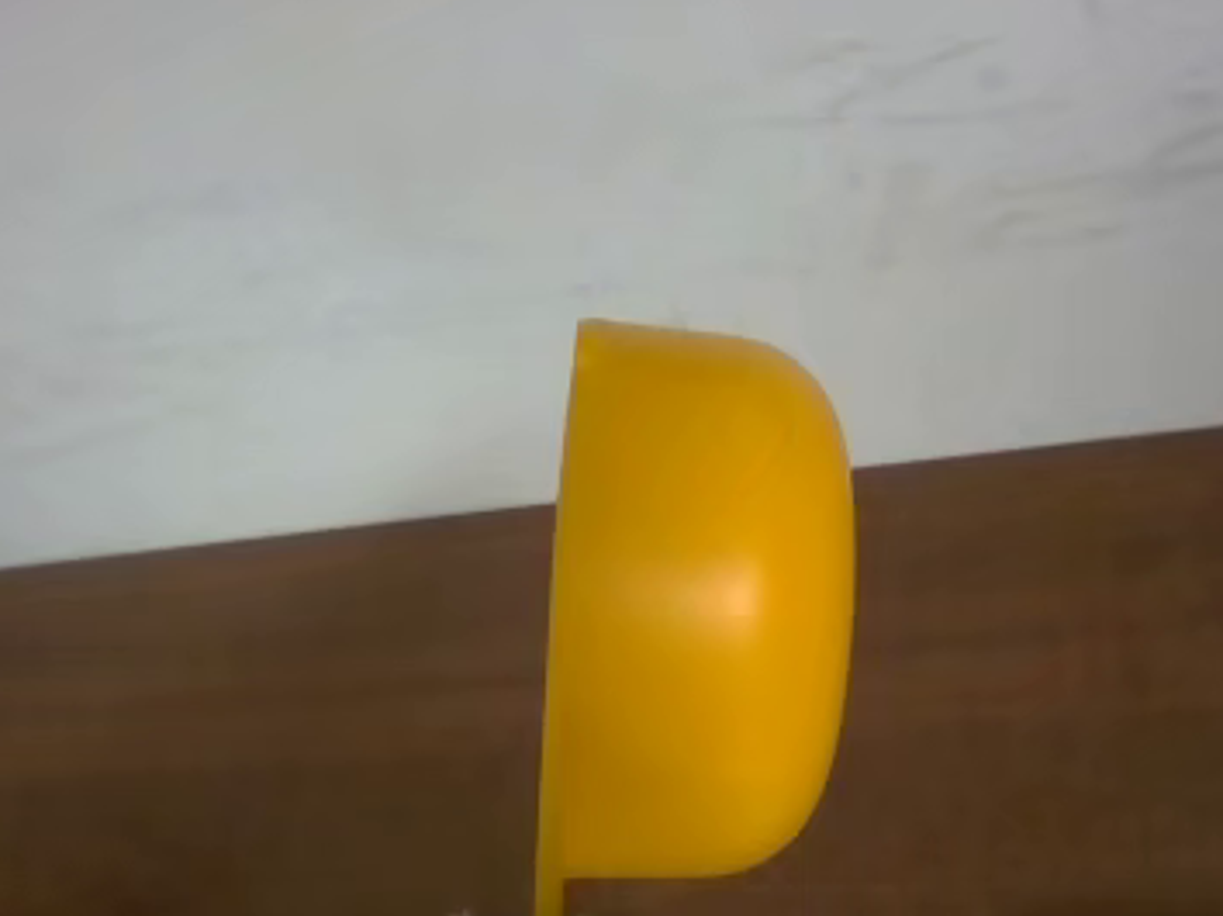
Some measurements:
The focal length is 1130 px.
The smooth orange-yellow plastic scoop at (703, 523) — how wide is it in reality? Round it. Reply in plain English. Close to 3 cm.
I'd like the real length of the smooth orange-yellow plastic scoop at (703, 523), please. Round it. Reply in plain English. I'd guess 5 cm.
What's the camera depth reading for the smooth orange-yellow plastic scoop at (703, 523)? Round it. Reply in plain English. It's 10 cm away.
